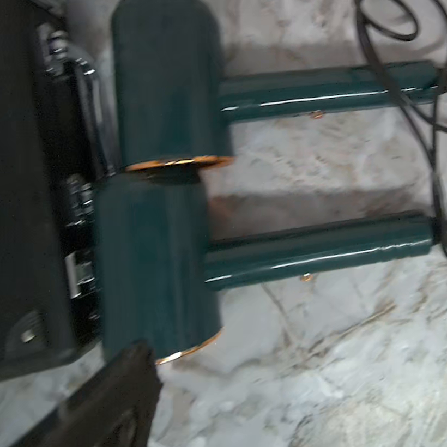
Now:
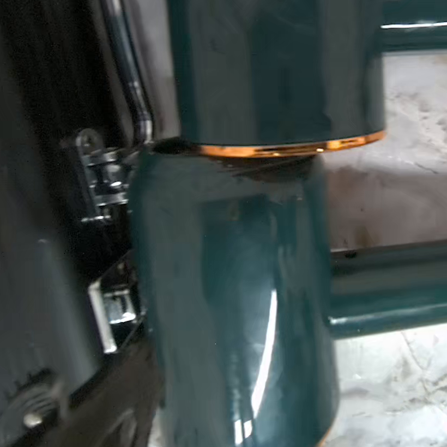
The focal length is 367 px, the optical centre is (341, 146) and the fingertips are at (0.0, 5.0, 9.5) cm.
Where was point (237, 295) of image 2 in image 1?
[145, 247]
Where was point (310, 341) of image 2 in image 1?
[191, 282]
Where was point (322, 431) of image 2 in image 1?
[198, 342]
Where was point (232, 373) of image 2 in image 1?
[143, 296]
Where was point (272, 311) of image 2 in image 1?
[165, 259]
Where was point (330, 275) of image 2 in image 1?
[206, 245]
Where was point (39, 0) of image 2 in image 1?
[58, 114]
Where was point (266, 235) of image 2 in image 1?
[162, 212]
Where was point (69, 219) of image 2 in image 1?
[60, 219]
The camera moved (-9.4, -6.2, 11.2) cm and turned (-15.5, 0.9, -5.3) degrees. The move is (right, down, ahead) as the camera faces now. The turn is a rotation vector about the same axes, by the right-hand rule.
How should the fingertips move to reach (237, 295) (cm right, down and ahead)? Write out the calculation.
In image 1: (145, 247)
Lens distortion: small
Without the rotation = (145, 247) rotated by (15.5, -0.9, 5.3) degrees = (140, 128)
Parallax in y = 128 - 295 = -167 px
Pixels from centre = 128 - 146 = -18 px
Depth = (focal length * move down - pixels from centre * move ahead) / parallax = (367 * (-6.2) - (-18) * 11.2) / (-167) = (-2275.4 - (-201.6)) / (-167) = -2073.8 / (-167) = 12.4 cm
Right of the camera ~ -3.5 cm
Down from the camera ~ 4.7 cm
Offset = (right, down, depth) - fingertips = (-3.5, 4.7, 12.4) - (0.0, 5.0, 9.5) = (-3.5, -0.3, 2.9) cm
Between the fingers? no
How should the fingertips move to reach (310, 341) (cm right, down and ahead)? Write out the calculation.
In image 1: (191, 282)
Lens distortion: small
Without the rotation = (191, 282) rotated by (15.5, -0.9, 5.3) degrees = (186, 164)
Parallax in y = 164 - 341 = -177 px
Pixels from centre = 164 - 146 = 18 px
Depth = (focal length * move down - pixels from centre * move ahead) / parallax = (367 * (-6.2) - 18 * 11.2) / (-177) = (-2275.4 - 201.6) / (-177) = -2477 / (-177) = 14.0 cm
Right of the camera ~ -1.2 cm
Down from the camera ~ 6.9 cm
Offset = (right, down, depth) - fingertips = (-1.2, 6.9, 14.0) - (0.0, 5.0, 9.5) = (-1.2, 1.9, 4.5) cm
Between the fingers? no
